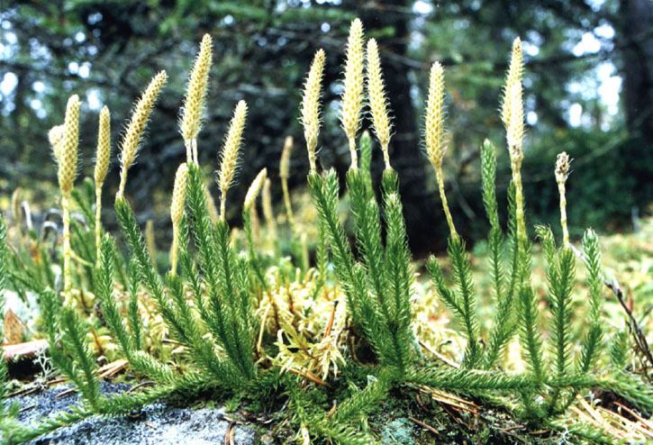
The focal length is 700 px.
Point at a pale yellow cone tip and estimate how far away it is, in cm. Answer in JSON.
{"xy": [353, 87], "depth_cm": 23.7}
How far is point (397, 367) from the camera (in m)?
0.25
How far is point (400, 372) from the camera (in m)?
0.25
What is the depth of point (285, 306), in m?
0.31
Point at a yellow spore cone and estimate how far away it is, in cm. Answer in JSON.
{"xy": [515, 129], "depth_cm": 22.7}
